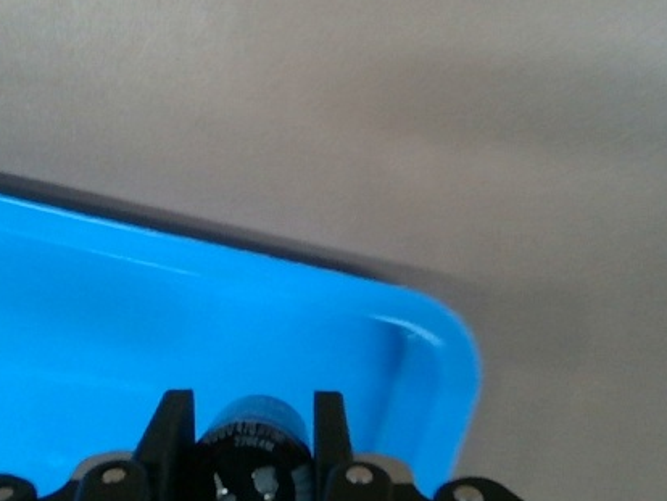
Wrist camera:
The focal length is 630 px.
Is it the case that the capacitor near column 242, row 496 is closer to the camera than the point at column 161, row 350? Write 1 for yes and 0 for no. Answer: 1
Say the depth of the point at column 497, row 397. Use cm. Reply in plain English. Answer: The point at column 497, row 397 lies at roughly 28.2 centimetres from the camera.
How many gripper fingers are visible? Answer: two
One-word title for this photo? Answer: Gripper
What's the z-distance of the point at column 187, row 464 from the camera in cm? Reply in plain English. Answer: Along the camera's viewing axis, the point at column 187, row 464 is 12.9 centimetres out.
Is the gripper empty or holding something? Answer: holding something
